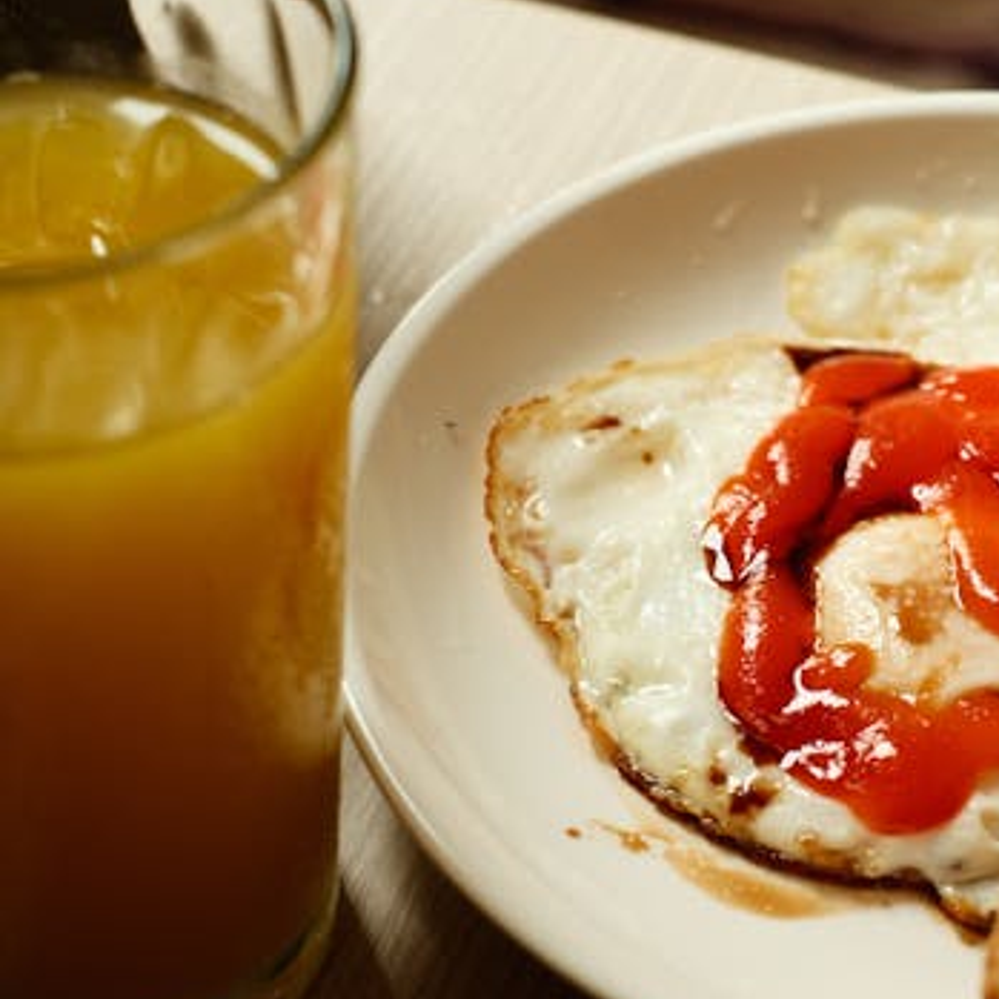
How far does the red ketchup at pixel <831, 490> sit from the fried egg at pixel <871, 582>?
1.8 cm
